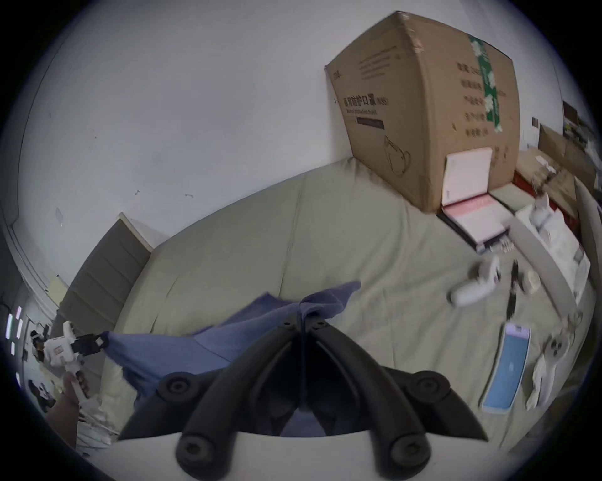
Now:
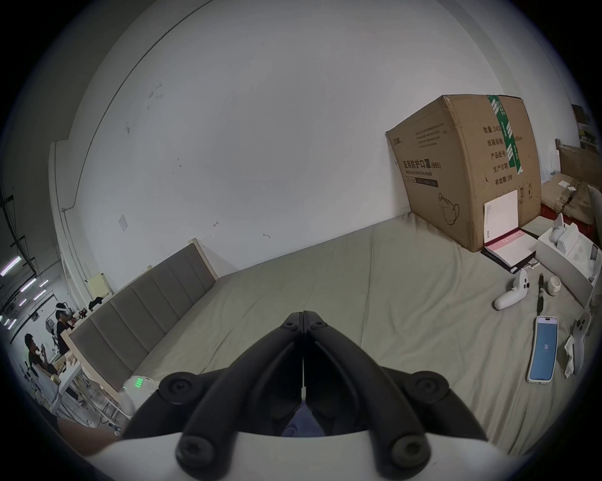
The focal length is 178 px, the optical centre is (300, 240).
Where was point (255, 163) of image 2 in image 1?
[167, 116]
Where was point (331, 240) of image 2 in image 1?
[259, 191]
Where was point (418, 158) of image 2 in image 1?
[361, 93]
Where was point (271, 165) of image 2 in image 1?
[185, 114]
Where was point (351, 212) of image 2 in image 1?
[281, 158]
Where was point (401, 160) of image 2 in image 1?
[342, 97]
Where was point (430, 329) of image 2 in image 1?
[356, 325]
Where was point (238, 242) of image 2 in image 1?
[162, 207]
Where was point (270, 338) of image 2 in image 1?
on the gripper
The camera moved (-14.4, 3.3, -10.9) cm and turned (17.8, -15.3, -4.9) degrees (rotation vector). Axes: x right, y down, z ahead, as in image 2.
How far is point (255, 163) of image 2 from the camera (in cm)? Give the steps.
In image 1: (167, 116)
Lens distortion: too large to triangulate
Depth by eye ~ 100.9 cm
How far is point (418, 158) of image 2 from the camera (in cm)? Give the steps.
In image 1: (361, 93)
Lens distortion: too large to triangulate
Depth by eye ~ 60.8 cm
